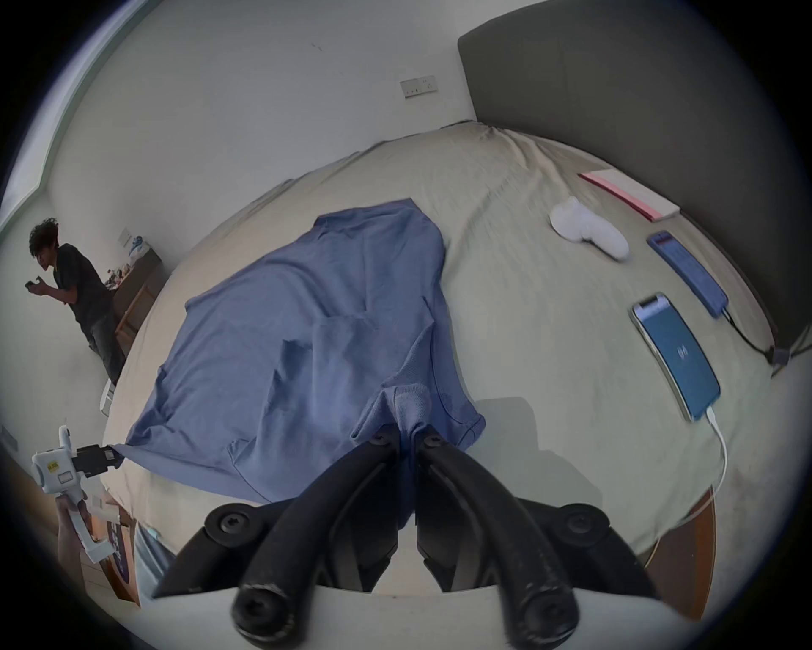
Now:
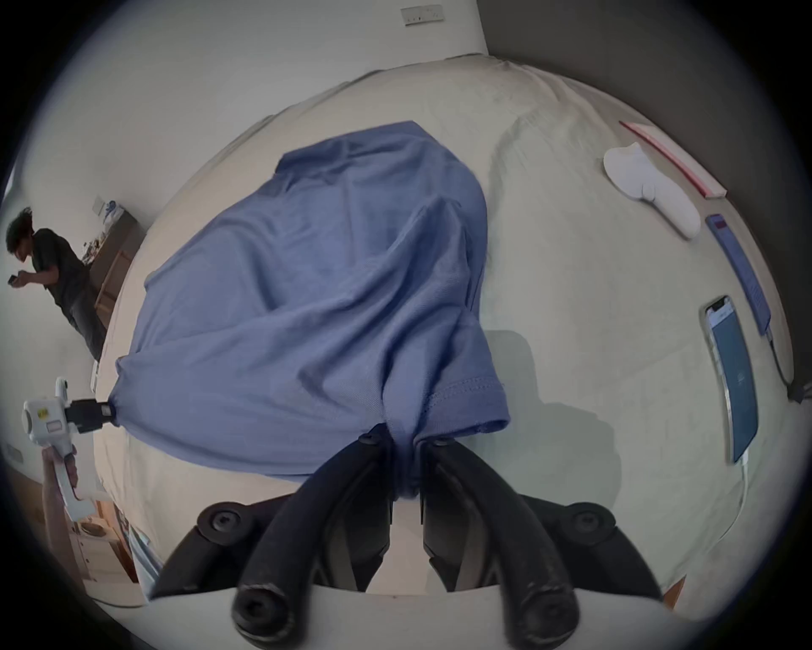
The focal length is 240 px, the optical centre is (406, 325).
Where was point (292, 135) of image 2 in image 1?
[315, 204]
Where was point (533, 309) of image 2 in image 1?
[483, 327]
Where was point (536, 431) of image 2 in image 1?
[486, 398]
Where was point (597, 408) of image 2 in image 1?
[530, 383]
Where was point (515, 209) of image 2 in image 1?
[476, 266]
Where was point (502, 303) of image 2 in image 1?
[463, 325]
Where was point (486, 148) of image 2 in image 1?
[462, 222]
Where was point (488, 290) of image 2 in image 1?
[455, 318]
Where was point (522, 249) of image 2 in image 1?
[478, 292]
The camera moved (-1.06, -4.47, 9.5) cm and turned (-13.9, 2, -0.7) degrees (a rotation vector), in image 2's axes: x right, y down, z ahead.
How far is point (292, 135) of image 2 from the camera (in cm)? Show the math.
Match in image 1: (315, 204)
Lens distortion: too large to triangulate
Estimated depth: about 42.0 cm
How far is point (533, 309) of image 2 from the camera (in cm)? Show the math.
Match in image 1: (483, 327)
Lens distortion: too large to triangulate
Estimated depth: about 14.3 cm
